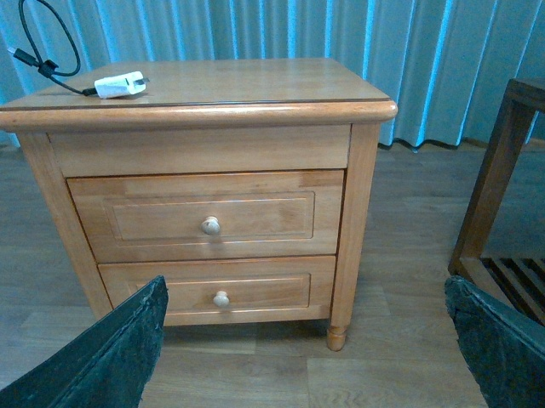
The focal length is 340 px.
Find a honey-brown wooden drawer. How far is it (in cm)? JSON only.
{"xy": [281, 148], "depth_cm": 42.8}
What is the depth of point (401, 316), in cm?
75.0
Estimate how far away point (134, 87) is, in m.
0.408
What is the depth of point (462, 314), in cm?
9.2
